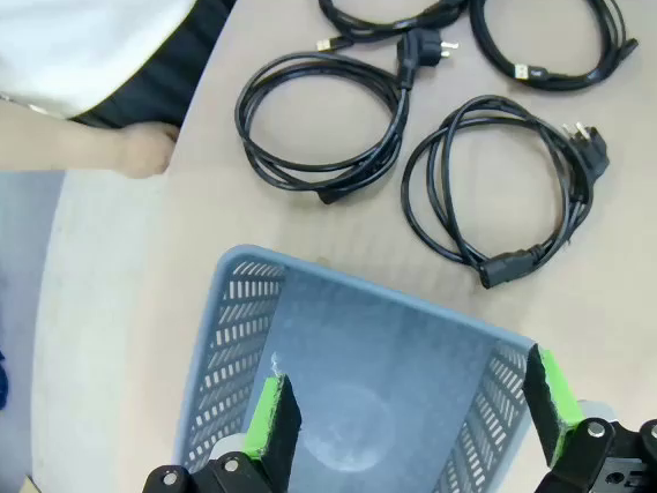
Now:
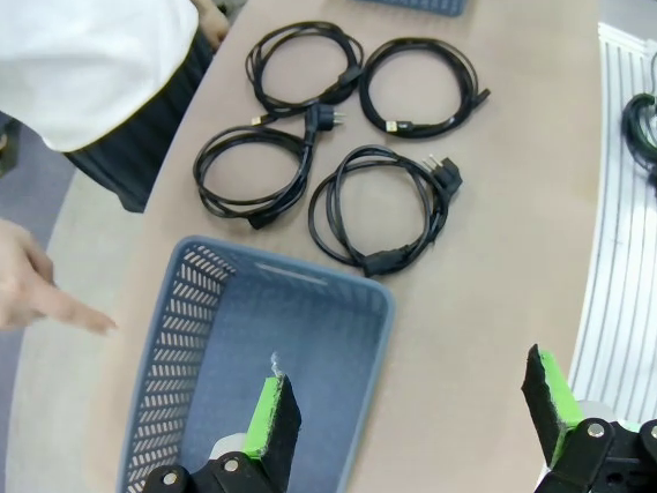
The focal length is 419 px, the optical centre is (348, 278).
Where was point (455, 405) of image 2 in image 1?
hidden
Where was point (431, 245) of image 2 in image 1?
[567, 241]
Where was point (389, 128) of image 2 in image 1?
[519, 75]
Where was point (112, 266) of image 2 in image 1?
[140, 192]
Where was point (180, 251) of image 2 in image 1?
[227, 265]
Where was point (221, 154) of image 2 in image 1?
[273, 90]
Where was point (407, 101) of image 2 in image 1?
[535, 38]
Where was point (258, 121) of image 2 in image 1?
[326, 46]
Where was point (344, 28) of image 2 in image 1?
out of view
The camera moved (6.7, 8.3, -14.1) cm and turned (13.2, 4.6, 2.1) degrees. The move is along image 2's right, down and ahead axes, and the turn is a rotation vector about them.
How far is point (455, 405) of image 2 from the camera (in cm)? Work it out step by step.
Same point in image 1: hidden, so can't triangulate
Depth: about 46.2 cm
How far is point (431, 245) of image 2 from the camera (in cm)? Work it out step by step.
Same point in image 1: (567, 241)
Lens distortion: too large to triangulate
Depth: about 49.9 cm
